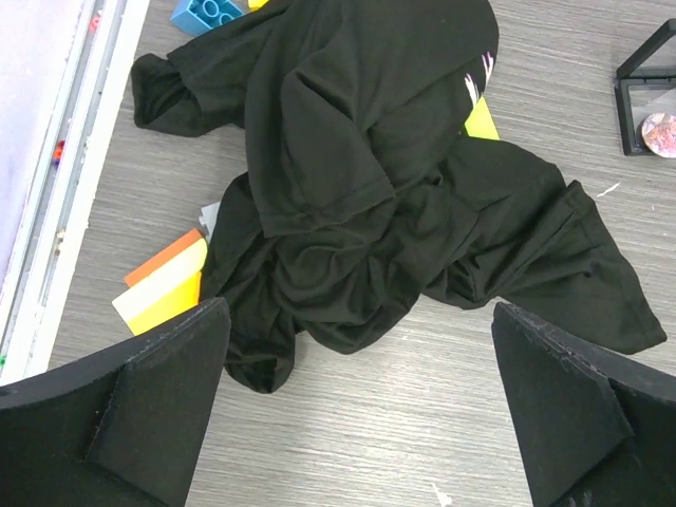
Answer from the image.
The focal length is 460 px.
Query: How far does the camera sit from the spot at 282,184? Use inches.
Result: 12.3 inches.
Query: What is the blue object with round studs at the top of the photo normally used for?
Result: Building things in play
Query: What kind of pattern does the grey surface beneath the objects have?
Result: It has a streaky wood-grain pattern.
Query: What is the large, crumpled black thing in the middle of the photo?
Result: It is a piece of black fabric that looks like a garment.
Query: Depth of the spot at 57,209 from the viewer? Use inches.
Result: 15.2 inches.
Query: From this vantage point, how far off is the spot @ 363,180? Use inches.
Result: 11.8 inches.
